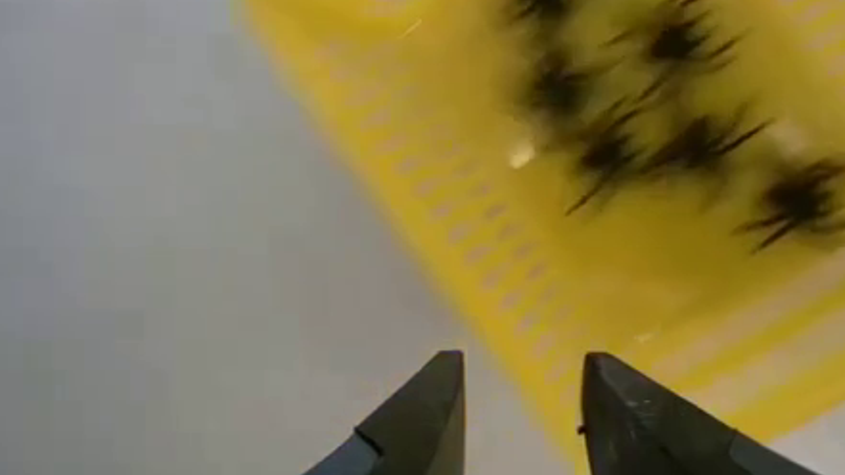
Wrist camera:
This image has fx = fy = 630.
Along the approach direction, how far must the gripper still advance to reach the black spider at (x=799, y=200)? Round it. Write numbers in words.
seven centimetres
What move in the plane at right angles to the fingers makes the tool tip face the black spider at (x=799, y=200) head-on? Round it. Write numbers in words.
right eight centimetres; up two centimetres
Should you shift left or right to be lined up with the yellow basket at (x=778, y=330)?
right
